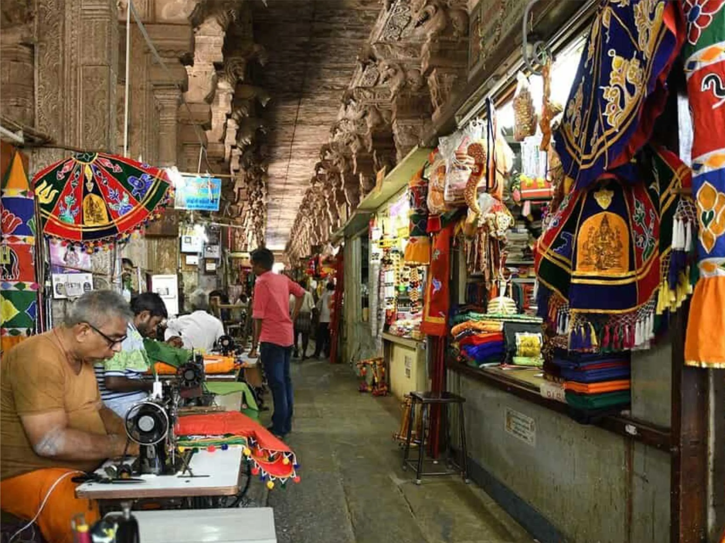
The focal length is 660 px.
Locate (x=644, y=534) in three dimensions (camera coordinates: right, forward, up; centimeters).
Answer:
(133, 309, -124)

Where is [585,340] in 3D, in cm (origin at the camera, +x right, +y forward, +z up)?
(107, 314, -33)

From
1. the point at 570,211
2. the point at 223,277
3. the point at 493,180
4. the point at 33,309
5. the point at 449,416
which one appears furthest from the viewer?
the point at 223,277

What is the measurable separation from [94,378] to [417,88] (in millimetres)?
7034

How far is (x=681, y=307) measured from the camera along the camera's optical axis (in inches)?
105

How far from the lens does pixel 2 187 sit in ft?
13.1

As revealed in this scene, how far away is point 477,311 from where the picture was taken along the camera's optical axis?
6.35 m

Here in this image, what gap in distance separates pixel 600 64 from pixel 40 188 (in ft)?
11.9

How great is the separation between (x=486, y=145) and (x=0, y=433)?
384 centimetres

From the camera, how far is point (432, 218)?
6367 mm

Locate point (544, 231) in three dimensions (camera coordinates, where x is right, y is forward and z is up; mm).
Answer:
(971, 3502, 216)

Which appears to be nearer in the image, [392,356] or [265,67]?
[392,356]

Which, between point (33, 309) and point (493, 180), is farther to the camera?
point (493, 180)

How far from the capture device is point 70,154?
507 cm

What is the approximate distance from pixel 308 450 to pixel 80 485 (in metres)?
4.33

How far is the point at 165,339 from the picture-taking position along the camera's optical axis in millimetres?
7328

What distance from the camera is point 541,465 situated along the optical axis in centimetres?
429

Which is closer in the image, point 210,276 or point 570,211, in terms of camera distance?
point 570,211

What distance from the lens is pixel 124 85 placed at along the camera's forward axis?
8.52 meters

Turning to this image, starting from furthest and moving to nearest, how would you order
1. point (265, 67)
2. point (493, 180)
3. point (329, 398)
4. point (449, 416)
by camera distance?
1. point (265, 67)
2. point (329, 398)
3. point (449, 416)
4. point (493, 180)

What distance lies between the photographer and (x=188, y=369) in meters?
4.47

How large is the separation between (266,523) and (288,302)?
15.6ft

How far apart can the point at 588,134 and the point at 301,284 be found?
100ft
